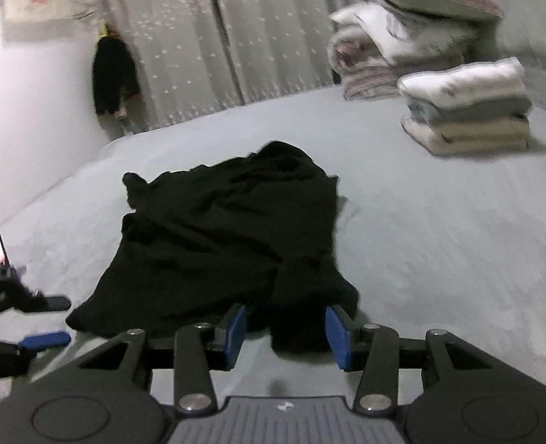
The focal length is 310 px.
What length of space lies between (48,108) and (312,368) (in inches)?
107.83

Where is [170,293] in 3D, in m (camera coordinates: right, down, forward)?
(-0.085, 0.058, 0.240)

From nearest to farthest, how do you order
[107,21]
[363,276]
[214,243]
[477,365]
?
[477,365], [363,276], [214,243], [107,21]

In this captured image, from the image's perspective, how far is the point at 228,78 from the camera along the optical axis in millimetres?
2362

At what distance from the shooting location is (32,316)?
29.0 cm

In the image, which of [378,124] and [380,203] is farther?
[378,124]

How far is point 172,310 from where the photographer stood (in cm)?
22.4

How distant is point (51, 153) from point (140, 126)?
94.2cm

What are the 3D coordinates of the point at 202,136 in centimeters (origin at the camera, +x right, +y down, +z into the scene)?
(-21.9, -26.6, 90.8)

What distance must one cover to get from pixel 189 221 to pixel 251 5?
2447 millimetres

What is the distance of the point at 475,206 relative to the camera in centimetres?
26.3

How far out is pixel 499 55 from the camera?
61.4 centimetres

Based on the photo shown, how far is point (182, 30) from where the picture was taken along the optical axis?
2.136 meters

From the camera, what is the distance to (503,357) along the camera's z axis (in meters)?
0.126

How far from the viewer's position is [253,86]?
2.394 m

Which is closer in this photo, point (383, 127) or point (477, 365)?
point (477, 365)

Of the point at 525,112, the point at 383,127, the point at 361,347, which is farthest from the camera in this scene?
the point at 383,127

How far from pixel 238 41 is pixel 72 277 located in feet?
7.932

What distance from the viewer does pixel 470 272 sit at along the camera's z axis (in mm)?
192

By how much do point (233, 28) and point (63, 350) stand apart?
8.421 ft

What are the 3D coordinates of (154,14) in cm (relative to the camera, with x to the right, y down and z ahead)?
(-103.3, -180.1, 205.5)

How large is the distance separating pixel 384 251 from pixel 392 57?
0.828 metres

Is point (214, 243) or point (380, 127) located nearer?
point (214, 243)
